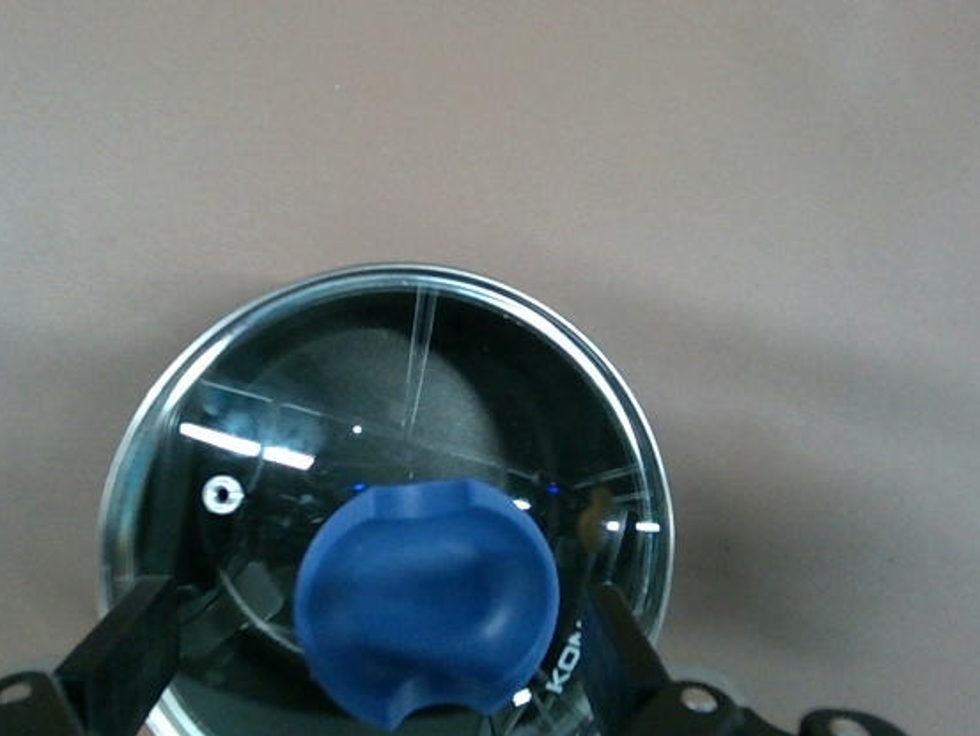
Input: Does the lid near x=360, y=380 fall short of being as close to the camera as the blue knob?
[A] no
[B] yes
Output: B
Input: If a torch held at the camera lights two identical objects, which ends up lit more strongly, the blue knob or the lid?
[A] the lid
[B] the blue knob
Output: B
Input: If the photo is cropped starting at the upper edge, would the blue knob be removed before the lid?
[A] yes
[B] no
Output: B
